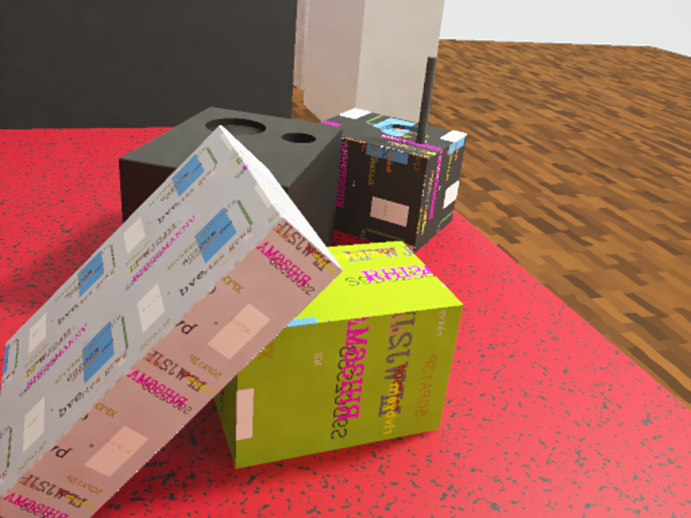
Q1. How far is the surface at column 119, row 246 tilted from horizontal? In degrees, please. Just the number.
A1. 46

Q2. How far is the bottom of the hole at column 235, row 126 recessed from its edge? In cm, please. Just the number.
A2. 0.4

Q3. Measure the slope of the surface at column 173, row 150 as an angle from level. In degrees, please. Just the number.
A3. 0

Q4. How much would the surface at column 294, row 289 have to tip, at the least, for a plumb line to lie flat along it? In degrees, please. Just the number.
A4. 0

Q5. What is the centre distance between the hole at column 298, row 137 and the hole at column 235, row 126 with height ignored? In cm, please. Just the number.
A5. 3.6

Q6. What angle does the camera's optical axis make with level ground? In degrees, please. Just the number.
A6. 27

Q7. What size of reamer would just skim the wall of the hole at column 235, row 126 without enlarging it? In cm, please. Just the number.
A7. 3.2

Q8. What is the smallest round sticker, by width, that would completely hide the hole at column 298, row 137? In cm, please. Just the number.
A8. 1.8

